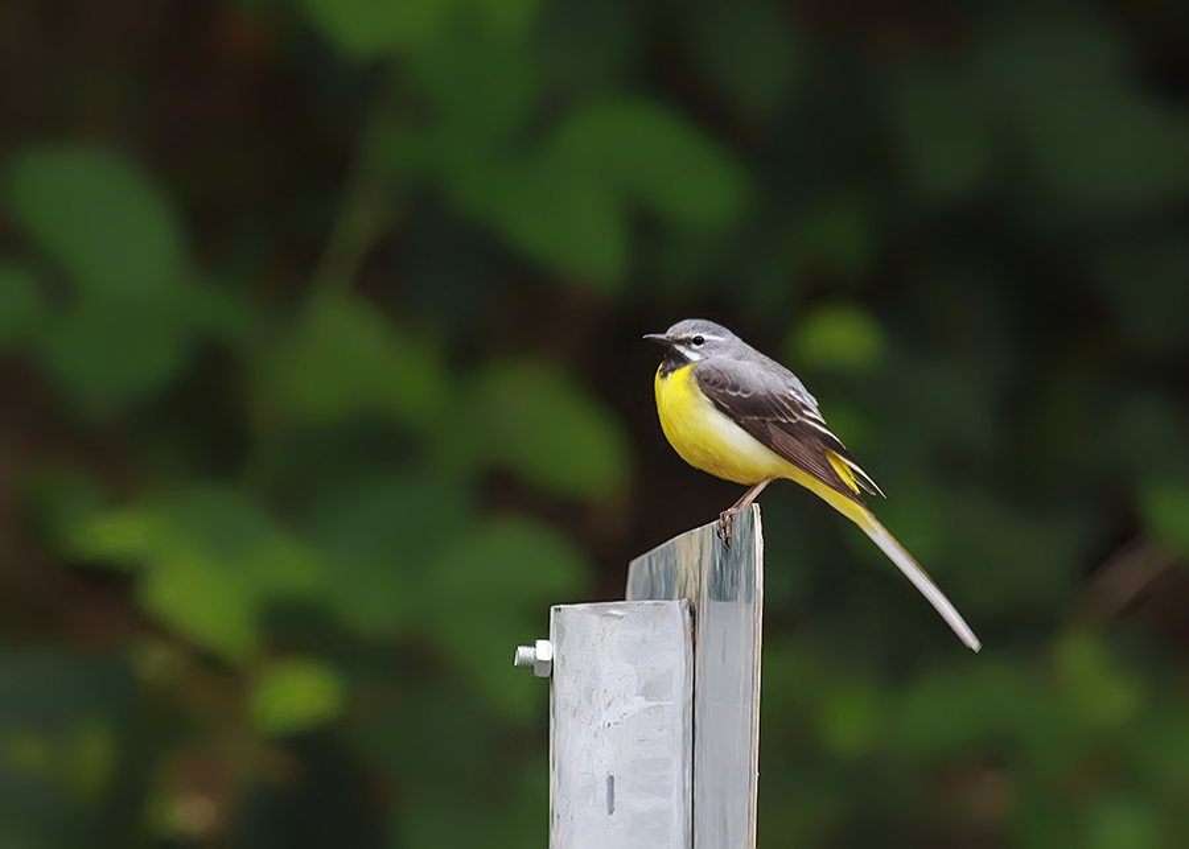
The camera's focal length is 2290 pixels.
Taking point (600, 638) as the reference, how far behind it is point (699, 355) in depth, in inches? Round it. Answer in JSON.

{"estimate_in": 9}

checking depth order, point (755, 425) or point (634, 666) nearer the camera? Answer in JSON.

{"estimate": "point (634, 666)"}

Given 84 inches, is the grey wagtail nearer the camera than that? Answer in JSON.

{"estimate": true}

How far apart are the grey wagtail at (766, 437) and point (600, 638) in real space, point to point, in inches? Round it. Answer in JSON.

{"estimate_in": 8}

